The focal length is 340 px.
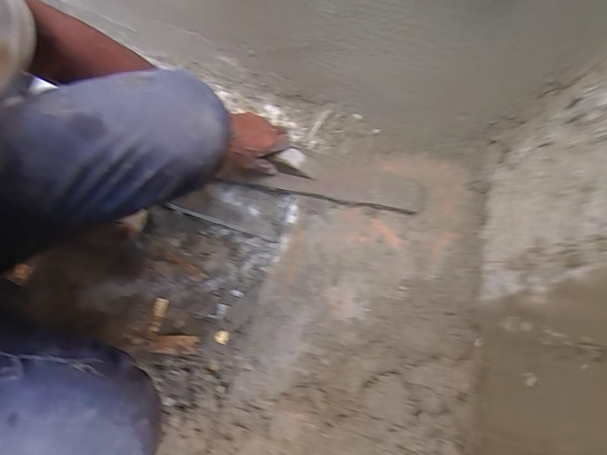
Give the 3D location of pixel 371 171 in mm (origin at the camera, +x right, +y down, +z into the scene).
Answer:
(132, -109, 662)

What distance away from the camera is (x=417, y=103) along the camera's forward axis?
26.37 inches

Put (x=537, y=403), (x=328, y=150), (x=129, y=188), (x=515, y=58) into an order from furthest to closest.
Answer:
1. (x=328, y=150)
2. (x=515, y=58)
3. (x=537, y=403)
4. (x=129, y=188)

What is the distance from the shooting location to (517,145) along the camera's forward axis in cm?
61.5

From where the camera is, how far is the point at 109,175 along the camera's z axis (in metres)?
0.341

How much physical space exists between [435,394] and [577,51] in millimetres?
554

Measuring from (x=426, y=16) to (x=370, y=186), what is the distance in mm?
281

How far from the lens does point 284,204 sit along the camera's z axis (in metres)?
0.666

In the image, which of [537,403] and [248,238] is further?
[248,238]

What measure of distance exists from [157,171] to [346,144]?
44.9cm

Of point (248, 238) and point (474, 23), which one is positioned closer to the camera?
point (474, 23)

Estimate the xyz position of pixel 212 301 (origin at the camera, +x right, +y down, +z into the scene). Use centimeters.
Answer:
(-17.0, 13.8, 63.7)

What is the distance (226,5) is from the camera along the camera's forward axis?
1.952 feet

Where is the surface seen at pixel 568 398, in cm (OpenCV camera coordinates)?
(28.6, 18.4, 36.7)

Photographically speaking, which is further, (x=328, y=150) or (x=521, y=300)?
(x=328, y=150)

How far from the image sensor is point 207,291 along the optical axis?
2.099 ft

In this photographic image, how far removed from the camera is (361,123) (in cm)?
71.9

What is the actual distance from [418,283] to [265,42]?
1.723ft

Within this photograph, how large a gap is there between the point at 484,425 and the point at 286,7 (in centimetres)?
69.6

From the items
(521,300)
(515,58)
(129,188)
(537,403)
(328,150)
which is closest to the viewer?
(129,188)

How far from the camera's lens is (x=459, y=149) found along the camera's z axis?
70.8 centimetres

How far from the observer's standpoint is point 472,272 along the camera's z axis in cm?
61.2

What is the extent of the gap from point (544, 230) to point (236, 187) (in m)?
0.519
